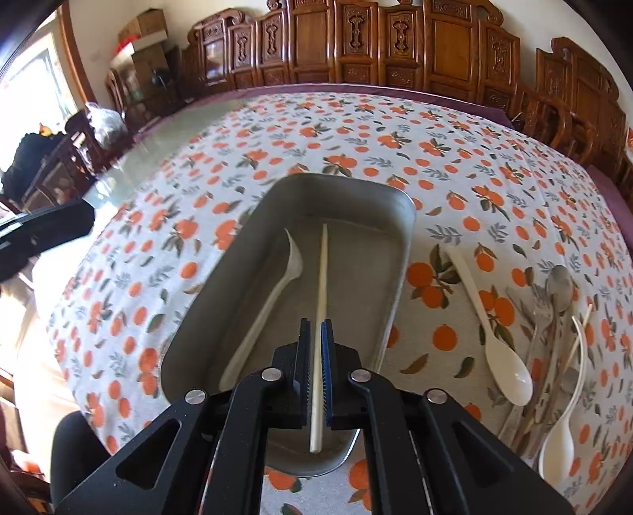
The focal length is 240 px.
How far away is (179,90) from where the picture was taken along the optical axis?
1272 mm

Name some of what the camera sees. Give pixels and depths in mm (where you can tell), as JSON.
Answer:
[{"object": "chopstick", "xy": [321, 317]}, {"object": "fork", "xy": [542, 311]}, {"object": "white spoon", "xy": [508, 372], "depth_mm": 135}]

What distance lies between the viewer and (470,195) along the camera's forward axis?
248mm

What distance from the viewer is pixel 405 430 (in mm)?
53

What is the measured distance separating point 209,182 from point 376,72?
1.081 m

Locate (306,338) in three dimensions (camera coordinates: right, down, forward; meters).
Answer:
(-0.004, 0.031, 0.105)

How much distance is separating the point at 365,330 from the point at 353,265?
58 mm

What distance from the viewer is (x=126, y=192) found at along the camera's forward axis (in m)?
0.376

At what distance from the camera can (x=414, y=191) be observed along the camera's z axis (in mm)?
258

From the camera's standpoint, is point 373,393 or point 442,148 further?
point 442,148

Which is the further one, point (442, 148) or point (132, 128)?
point (132, 128)

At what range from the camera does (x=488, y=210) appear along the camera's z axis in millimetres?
231

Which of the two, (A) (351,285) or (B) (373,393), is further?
(A) (351,285)

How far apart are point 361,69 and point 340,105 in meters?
0.771

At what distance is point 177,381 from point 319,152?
32.8cm

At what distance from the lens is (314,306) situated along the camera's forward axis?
0.192 metres

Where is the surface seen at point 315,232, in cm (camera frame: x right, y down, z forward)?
(0.1, -3.4, 23.3)

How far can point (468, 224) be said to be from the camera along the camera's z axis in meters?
0.223
